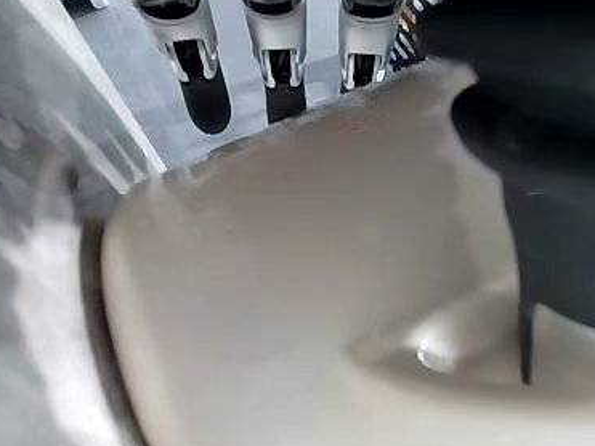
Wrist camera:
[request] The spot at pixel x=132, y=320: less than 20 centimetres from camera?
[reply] Yep.
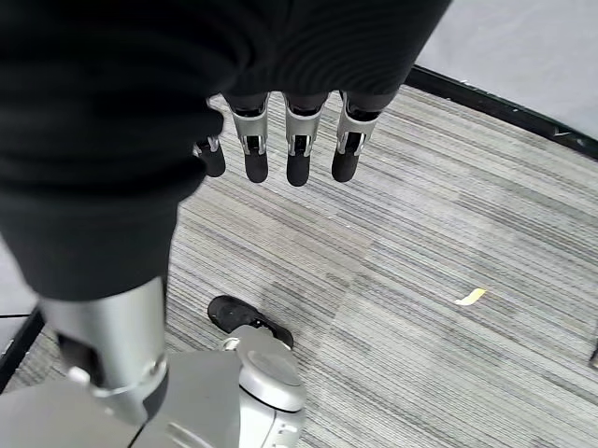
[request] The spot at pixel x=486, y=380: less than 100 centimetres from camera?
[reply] Yep.
